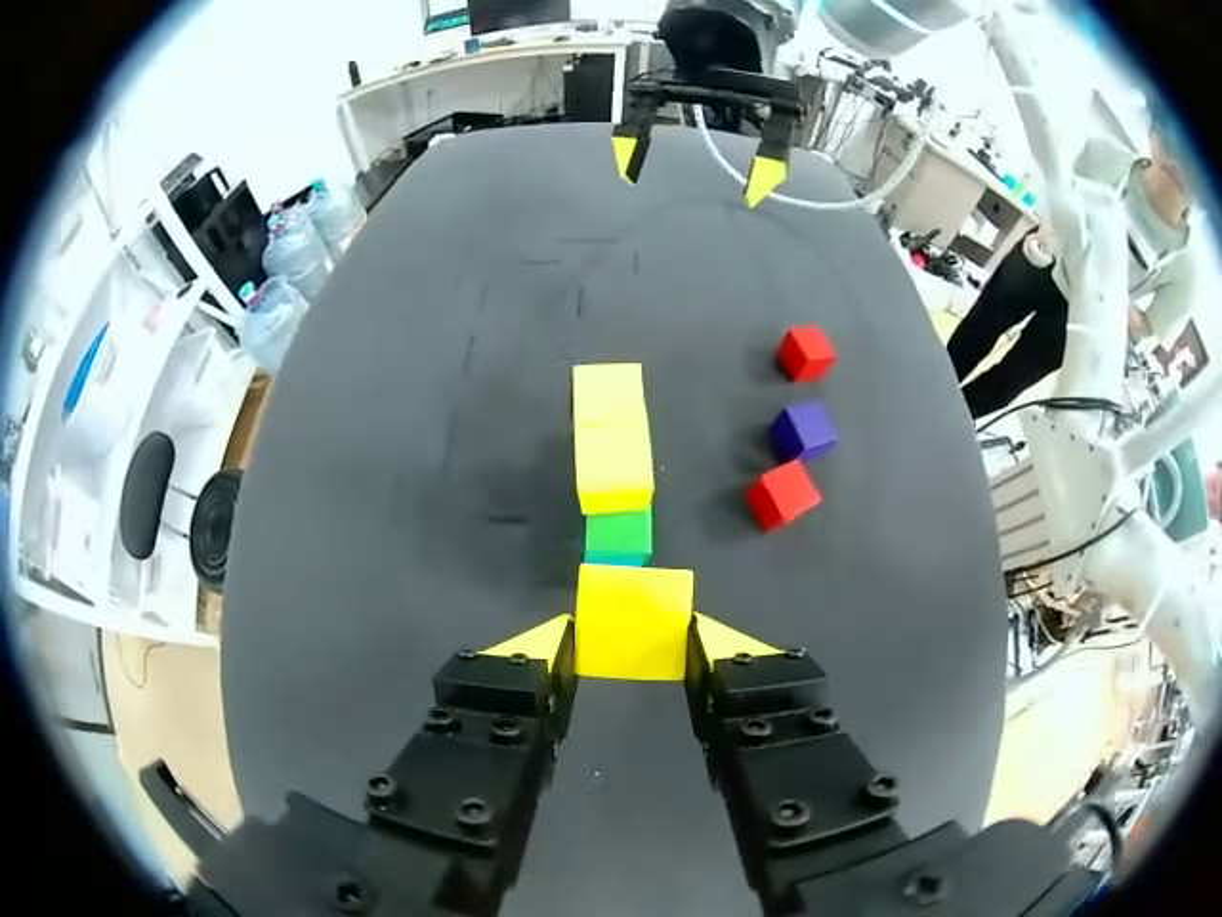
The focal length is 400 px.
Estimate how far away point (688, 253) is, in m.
0.34
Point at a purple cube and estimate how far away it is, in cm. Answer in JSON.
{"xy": [804, 434], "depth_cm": 23.8}
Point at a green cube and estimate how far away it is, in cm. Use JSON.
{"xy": [617, 539], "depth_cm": 17.9}
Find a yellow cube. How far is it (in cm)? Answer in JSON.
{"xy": [634, 610], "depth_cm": 10.5}
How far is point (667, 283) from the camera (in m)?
0.32
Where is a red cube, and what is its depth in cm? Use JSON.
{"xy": [783, 495], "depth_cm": 22.3}
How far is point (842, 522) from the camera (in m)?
0.25
